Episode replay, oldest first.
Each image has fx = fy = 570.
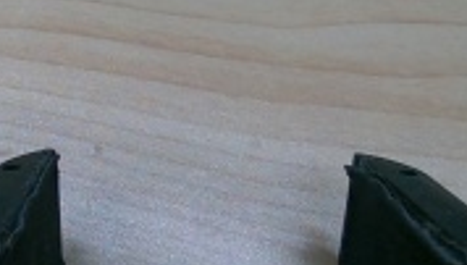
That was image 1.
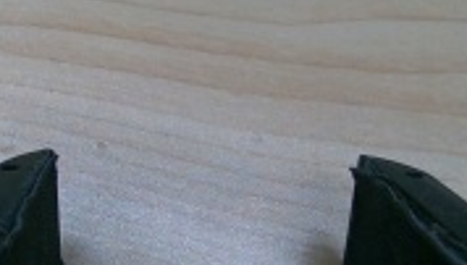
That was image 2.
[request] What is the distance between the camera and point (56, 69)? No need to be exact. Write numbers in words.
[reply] thirteen centimetres
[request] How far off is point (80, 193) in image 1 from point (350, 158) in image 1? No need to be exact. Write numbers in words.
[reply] six centimetres
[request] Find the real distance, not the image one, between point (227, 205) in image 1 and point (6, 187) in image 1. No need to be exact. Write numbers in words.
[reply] five centimetres
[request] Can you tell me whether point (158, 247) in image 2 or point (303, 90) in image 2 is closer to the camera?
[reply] point (158, 247) in image 2
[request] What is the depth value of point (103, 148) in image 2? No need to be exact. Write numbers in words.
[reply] twelve centimetres
